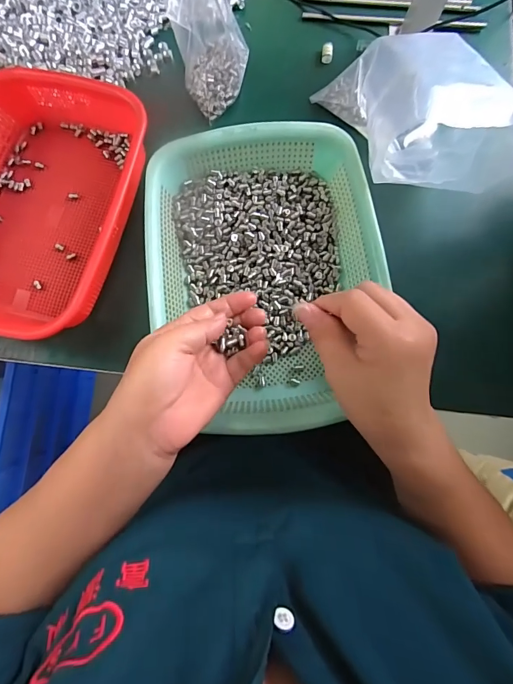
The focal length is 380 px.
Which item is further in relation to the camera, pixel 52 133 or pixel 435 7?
pixel 52 133

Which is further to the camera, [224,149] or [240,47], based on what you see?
[240,47]

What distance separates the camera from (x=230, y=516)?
0.960ft

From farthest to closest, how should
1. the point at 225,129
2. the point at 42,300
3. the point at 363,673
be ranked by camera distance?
the point at 42,300, the point at 225,129, the point at 363,673

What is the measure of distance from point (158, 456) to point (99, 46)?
1.712 ft

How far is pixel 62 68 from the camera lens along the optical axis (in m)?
0.445

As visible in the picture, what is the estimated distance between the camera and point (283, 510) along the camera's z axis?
29.5cm

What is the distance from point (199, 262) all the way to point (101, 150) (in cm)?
19.5

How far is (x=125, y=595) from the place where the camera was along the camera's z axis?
0.740ft

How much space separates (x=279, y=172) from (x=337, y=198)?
0.246 ft

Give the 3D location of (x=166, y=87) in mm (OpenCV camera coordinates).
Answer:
(-123, -349, 467)

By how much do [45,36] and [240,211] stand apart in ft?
1.198

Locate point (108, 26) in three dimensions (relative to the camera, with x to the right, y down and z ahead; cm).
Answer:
(-20.1, -42.9, 45.2)

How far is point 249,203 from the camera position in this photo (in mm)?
408

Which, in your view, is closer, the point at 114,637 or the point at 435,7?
the point at 114,637

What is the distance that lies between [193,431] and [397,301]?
0.565 ft

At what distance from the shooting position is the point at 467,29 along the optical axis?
47.2 cm

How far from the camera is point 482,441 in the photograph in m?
1.120

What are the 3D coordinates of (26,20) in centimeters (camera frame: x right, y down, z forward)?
(-30.8, -43.2, 44.2)

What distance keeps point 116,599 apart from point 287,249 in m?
0.322

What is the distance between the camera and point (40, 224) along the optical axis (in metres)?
0.431

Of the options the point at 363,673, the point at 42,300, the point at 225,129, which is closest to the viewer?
the point at 363,673

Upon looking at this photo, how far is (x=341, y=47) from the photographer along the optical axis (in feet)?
1.520
